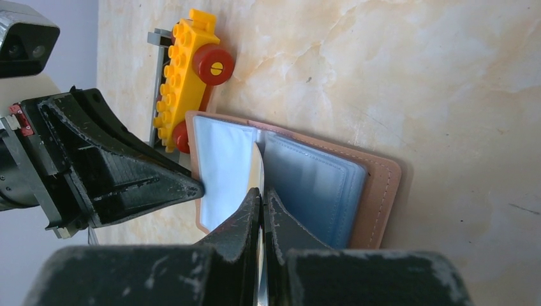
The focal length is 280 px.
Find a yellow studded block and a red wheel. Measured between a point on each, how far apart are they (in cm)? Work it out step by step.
Yellow studded block: at (183, 88), depth: about 20.3 cm
Red wheel: at (213, 58), depth: about 18.7 cm
Gap across the image: about 3.0 cm
Depth gap = 20.3 - 18.7 = 1.6 cm
Distance = sqrt(gap across the image^2 + depth gap^2) = sqrt(3.0^2 + 1.6^2) = 3.4 cm
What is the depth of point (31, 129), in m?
0.176
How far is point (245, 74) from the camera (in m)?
0.190
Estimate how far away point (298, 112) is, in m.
0.153
